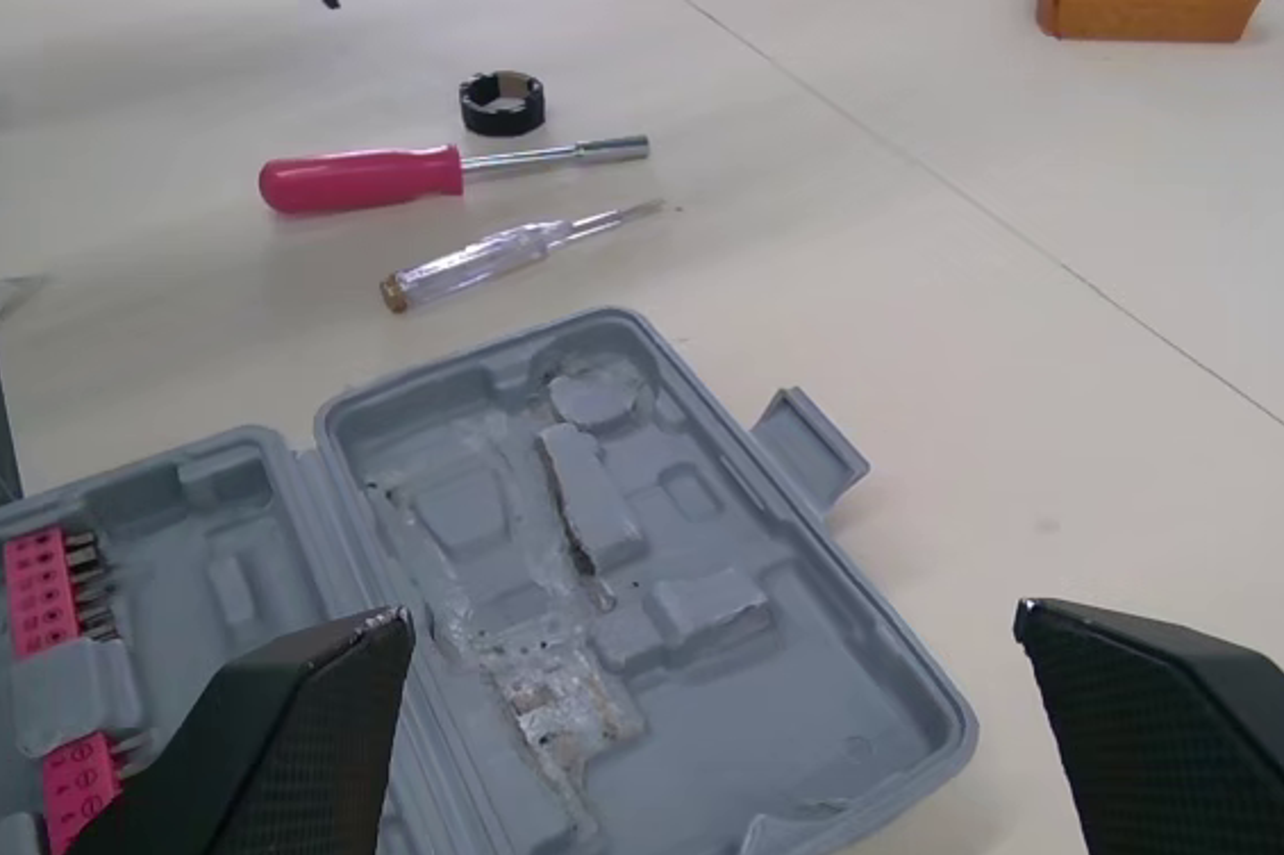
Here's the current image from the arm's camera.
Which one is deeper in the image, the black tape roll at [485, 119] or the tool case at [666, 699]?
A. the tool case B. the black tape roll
B
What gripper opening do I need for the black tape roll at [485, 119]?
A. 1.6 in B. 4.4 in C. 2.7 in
A
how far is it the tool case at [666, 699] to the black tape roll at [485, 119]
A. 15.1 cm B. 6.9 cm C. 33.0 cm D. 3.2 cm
C
